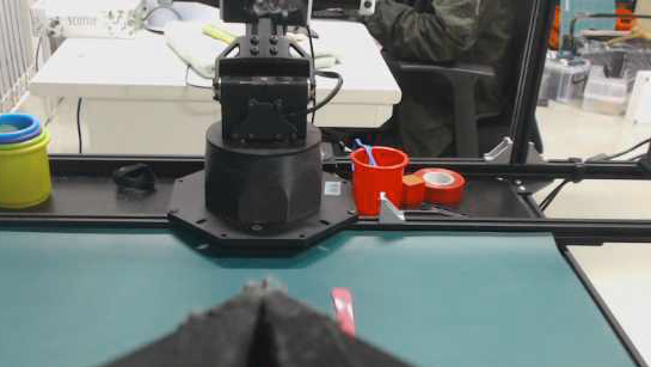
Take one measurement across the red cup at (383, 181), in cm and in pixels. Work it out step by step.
Real size: about 5.4 cm
Opposite edges: (352, 181), (401, 181)
Apparent size = 401 - 352 = 49 px
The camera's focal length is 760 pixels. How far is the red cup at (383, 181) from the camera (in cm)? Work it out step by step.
Distance from the camera = focal length * real size / apparent size = 760 * 5.4 / 49 = 83.8 cm
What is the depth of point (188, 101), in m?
1.416
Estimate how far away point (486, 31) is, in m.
1.680
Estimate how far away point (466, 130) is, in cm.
173.4
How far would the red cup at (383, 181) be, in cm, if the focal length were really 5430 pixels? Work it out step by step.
Distance from the camera = focal length * real size / apparent size = 5430 * 5.4 / 49 = 598.4 cm
